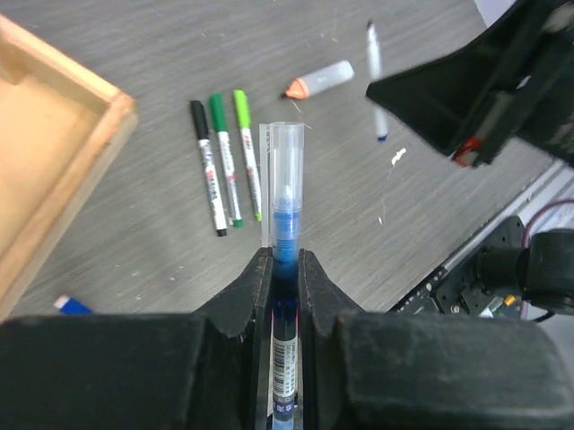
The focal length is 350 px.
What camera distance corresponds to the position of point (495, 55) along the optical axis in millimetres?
189

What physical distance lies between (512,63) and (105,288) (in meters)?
0.343

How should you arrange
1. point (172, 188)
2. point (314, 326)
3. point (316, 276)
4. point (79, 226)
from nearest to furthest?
1. point (314, 326)
2. point (316, 276)
3. point (79, 226)
4. point (172, 188)

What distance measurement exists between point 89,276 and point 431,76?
0.317 meters

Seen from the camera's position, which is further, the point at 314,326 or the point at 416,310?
the point at 416,310

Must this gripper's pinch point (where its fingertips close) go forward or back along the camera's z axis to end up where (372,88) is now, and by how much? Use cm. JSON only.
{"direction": "forward", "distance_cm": 10.8}

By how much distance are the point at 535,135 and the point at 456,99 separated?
0.049 m

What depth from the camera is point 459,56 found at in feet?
0.665

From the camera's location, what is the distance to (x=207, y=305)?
3.45 inches

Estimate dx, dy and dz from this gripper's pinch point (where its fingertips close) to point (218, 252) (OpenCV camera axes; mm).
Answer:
(-67, 19, 208)

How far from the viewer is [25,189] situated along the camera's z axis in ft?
0.973

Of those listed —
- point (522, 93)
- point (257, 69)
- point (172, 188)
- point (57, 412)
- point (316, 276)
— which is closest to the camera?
point (57, 412)

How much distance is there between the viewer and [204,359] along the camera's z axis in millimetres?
42

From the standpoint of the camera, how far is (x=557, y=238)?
378 mm

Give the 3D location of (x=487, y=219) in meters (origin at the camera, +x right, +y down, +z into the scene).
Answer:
(0.291, 0.005, 0.507)

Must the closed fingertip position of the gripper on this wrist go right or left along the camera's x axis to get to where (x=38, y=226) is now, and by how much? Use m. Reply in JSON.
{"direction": "left", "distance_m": 0.181}

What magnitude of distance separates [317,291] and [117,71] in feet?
1.113

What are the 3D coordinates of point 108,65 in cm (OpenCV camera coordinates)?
(-17.2, -14.6, 33.6)

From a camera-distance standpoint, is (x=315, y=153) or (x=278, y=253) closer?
(x=278, y=253)

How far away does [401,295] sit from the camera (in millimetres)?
437

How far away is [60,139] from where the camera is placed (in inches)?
12.20

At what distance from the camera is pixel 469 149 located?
0.692ft

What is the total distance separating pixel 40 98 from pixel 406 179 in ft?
1.334

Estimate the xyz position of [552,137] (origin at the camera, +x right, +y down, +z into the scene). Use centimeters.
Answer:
(14.2, -4.2, 18.6)

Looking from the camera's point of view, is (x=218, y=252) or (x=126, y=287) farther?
(x=218, y=252)

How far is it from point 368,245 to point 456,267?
139 mm

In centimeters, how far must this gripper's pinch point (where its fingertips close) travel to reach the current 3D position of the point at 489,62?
16.0
